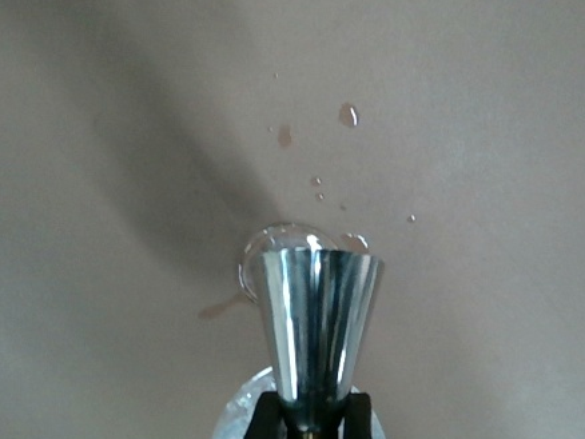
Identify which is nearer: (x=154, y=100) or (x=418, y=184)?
(x=154, y=100)

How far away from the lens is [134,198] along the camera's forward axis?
0.308 m

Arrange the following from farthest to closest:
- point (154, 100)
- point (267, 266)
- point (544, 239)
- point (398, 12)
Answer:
1. point (544, 239)
2. point (154, 100)
3. point (398, 12)
4. point (267, 266)

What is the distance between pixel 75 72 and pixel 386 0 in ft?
0.518

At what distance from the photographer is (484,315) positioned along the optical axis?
360 mm

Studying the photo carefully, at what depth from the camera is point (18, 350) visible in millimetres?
365

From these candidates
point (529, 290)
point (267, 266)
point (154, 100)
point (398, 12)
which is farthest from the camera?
point (529, 290)

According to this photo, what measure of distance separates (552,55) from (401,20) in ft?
0.279

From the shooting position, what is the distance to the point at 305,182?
0.998ft

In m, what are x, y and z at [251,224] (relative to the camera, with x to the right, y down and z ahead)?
(-0.024, 0.004, 0.318)

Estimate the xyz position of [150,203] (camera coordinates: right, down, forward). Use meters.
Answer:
(-0.081, -0.009, 0.310)

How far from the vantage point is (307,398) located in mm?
140

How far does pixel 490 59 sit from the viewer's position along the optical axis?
269mm

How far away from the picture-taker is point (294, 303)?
14.1 centimetres

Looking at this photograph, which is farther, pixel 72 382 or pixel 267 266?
pixel 72 382

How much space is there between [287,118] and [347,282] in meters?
0.161

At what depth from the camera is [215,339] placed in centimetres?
36.5

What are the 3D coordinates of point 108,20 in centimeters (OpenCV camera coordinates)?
(-8.6, -9.4, 26.0)

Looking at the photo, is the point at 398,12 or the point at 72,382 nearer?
the point at 398,12

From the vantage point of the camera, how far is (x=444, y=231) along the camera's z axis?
32.2cm

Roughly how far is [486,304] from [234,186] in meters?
0.195

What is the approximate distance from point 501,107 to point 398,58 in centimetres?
6.6

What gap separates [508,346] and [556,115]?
0.598 feet
